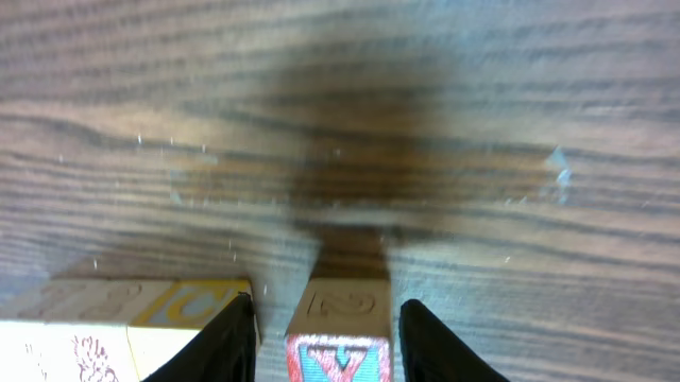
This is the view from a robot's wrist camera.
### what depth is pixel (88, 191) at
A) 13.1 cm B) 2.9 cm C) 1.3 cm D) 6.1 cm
A

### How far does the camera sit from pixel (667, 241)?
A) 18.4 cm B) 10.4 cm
B

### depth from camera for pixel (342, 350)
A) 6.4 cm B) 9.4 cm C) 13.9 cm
B

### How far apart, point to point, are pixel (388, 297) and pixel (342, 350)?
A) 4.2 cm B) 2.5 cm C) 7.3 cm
B

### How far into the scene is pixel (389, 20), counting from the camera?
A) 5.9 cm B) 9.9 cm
B

